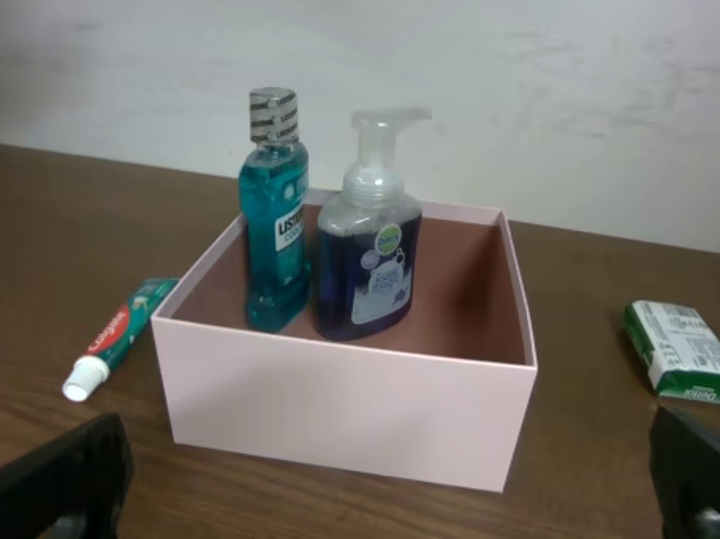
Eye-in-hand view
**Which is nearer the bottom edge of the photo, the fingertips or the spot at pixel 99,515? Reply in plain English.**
The spot at pixel 99,515 is nearer the bottom of the photo than the fingertips.

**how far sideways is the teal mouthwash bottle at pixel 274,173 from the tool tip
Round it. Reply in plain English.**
To be in line with the teal mouthwash bottle at pixel 274,173, the fingertips should slide 0.07 meters to the left.

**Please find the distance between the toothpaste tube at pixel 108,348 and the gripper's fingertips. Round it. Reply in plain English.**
The distance separating the toothpaste tube at pixel 108,348 from the fingertips is 0.31 meters.

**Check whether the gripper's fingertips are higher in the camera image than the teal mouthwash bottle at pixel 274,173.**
No.

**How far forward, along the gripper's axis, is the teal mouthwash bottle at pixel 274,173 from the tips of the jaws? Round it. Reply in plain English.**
Depth-wise, along the approach, the teal mouthwash bottle at pixel 274,173 lies in front of the fingers by 0.25 meters.

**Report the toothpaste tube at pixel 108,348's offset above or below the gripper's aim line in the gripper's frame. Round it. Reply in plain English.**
In the tool frame, the vertical correction needed to align with the toothpaste tube at pixel 108,348 is 0.13 meters down.

